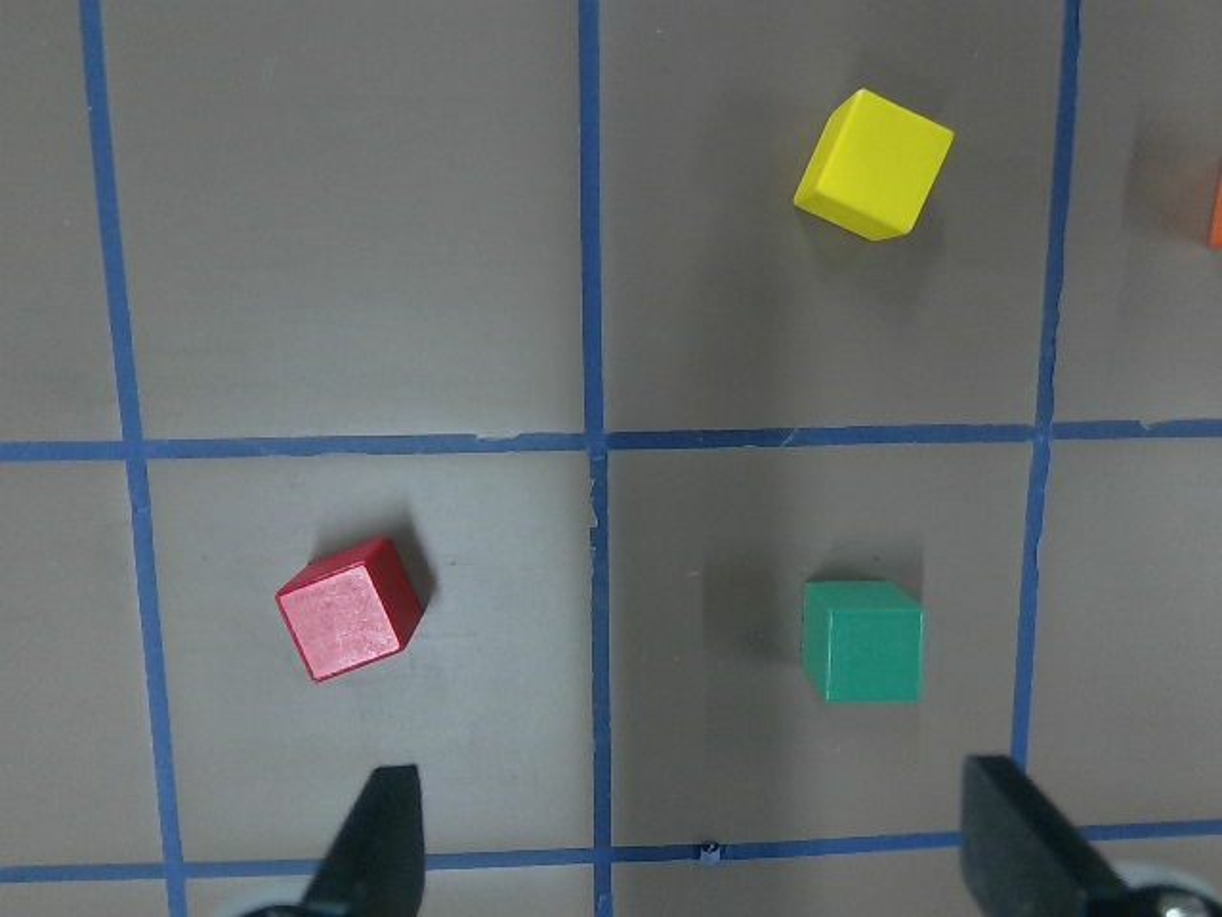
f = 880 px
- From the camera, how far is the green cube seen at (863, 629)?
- Maybe 44.2 cm.
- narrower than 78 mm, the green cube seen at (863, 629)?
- yes
